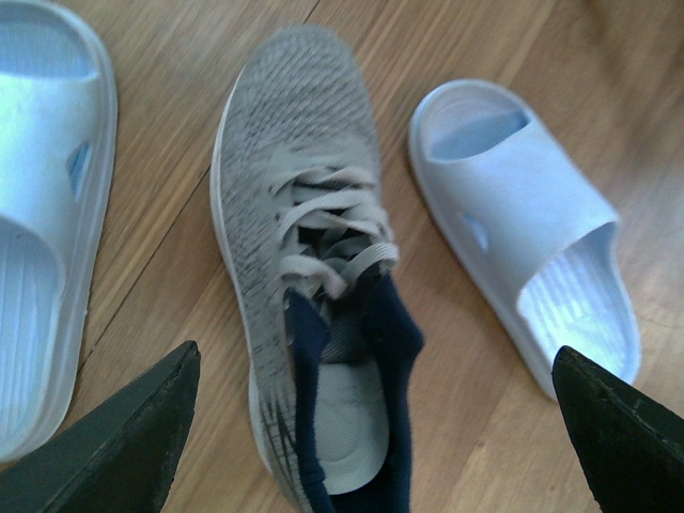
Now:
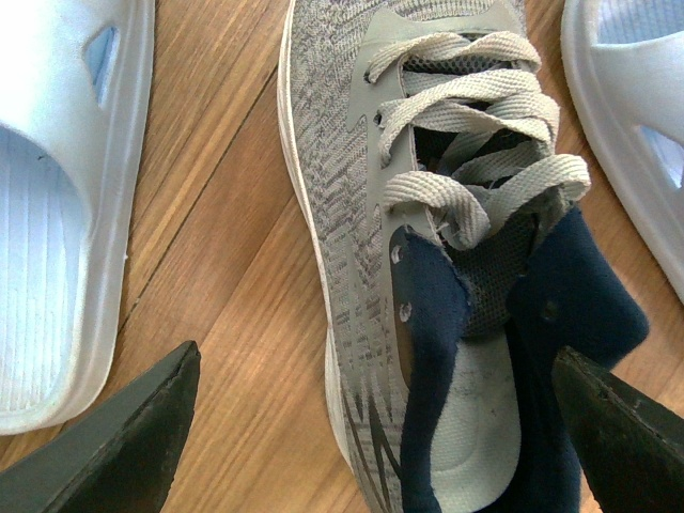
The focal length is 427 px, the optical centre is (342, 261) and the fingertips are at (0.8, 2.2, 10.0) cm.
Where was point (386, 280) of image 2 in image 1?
[281, 321]
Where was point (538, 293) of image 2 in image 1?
[372, 325]
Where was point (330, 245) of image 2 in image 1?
[249, 299]
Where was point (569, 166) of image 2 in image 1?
[384, 250]
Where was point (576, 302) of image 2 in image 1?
[390, 329]
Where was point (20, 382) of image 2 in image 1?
out of view
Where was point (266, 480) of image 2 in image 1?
[202, 493]
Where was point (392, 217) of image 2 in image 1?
[284, 281]
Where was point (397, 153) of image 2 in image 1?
[287, 241]
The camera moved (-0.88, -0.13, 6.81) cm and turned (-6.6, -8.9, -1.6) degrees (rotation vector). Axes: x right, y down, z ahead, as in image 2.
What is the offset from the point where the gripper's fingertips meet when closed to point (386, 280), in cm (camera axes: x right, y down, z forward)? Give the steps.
Match in image 1: (281, 321)
Lens distortion: small
Without the rotation = (281, 321) rotated by (6.6, 8.9, 1.6) degrees = (347, 270)
Parallax in x = 347 - 386 = -39 px
Pixels from centre = 347 - 342 = 5 px
Depth = (focal length * move right - pixels from centre * move ahead) / parallax = (427 * (-0.88) - 5 * 6.81) / (-39) = (-375.76 - 34.05) / (-39) = -409.81 / (-39) = 10.5 cm
Right of the camera = (x - centre x) * depth / focal length = (386 - 342) * 10.5 / 427 = 1.1 cm
Down from the camera = (y - centre y) * depth / focal length = (280 - 261) * 10.5 / 427 = 0.5 cm
Offset = (right, down, depth) - fingertips = (1.1, 0.5, 10.5) - (0.8, 2.2, 10.0) = (0.3, -1.7, 0.5) cm
Between the fingers? maybe
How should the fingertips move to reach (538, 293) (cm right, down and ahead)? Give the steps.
Match in image 1: (372, 325)
Lens distortion: small
Without the rotation = (372, 325) rotated by (6.6, 8.9, 1.6) degrees = (438, 278)
Parallax in x = 438 - 538 = -100 px
Pixels from centre = 438 - 342 = 96 px
Depth = (focal length * move right - pixels from centre * move ahead) / parallax = (427 * (-0.88) - 96 * 6.81) / (-100) = (-375.76 - 653.76) / (-100) = -1029.52 / (-100) = 10.3 cm
Right of the camera = (x - centre x) * depth / focal length = (538 - 342) * 10.3 / 427 = 4.7 cm
Down from the camera = (y - centre y) * depth / focal length = (293 - 261) * 10.3 / 427 = 0.8 cm
Offset = (right, down, depth) - fingertips = (4.7, 0.8, 10.3) - (0.8, 2.2, 10.0) = (3.9, -1.4, 0.3) cm
Between the fingers? maybe
